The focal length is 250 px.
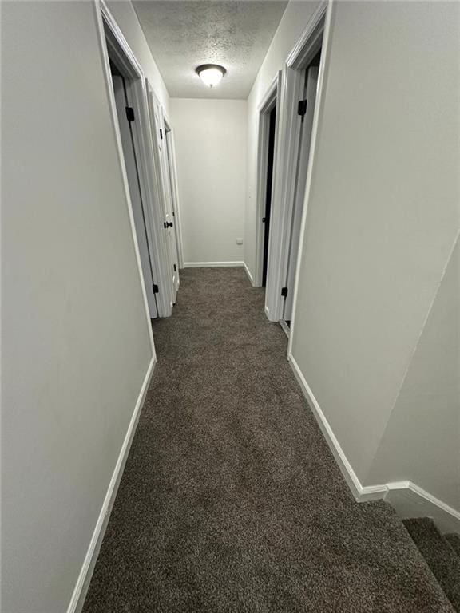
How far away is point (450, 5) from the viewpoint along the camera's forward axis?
0.63 metres

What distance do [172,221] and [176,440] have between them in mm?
2617

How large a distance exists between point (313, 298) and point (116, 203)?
1249mm

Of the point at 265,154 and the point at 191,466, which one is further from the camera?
the point at 265,154

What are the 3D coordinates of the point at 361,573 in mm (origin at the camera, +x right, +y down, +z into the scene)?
(480, 976, 930)

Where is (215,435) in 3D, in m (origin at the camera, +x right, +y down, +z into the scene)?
(-0.09, 0.75, 1.48)

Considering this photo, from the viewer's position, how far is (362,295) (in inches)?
41.8

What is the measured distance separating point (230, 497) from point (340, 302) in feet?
3.46

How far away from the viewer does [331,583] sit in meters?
0.91

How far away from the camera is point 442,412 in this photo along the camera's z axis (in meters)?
0.94

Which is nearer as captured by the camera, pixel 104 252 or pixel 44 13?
pixel 44 13

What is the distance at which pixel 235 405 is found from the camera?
66.3 inches

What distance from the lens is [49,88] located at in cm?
81

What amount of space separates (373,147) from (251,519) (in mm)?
1583

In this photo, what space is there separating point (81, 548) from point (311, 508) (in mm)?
917

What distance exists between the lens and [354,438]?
1.17 meters

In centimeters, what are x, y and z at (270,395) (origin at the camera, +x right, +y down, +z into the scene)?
(28, 62, 176)

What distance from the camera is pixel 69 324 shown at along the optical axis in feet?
2.88

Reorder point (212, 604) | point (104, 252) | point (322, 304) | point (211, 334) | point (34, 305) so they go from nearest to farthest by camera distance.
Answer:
1. point (34, 305)
2. point (212, 604)
3. point (104, 252)
4. point (322, 304)
5. point (211, 334)

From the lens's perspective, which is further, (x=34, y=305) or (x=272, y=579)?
(x=272, y=579)

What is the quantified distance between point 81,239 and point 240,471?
1296mm

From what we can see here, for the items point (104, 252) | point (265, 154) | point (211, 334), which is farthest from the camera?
point (265, 154)

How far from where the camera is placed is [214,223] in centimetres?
427
